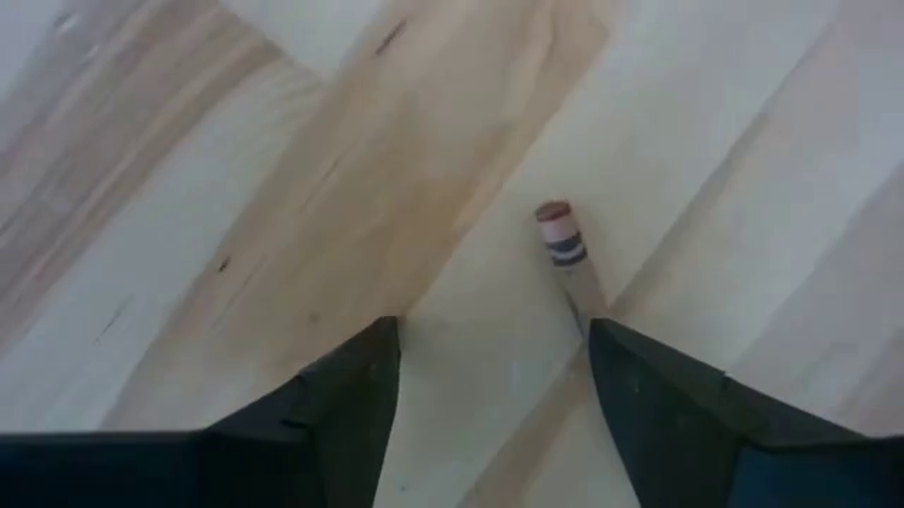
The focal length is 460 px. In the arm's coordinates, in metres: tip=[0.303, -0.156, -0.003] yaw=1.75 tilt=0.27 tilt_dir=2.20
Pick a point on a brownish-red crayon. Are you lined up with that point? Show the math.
Brownish-red crayon: pixel (562, 247)
Spot straight below the gripper: (489, 327)
Gap right in the image ≈ 0.016 m
Gap up in the image ≈ 0.020 m
Image right, in the arm's axes = (cos(yaw), sin(yaw)) = (cos(1.75), sin(1.75)) = (-0.178, 0.984)
Image up, in the arm's axes = (-sin(yaw), cos(yaw)) = (-0.984, -0.178)
Move = gap right × image right + gap up × image up = 0.016 × (-0.178, 0.984) + 0.020 × (-0.984, -0.178) = (-0.023, 0.012) m
New position = tip + move = (0.303, -0.156) + (-0.023, 0.012) = (0.280, -0.144) m
Distance to move = √((-0.023)² + 0.012²) = 0.026 m
Lined up (within 0.02 m)? 0.026 ≥ 0.02, so no
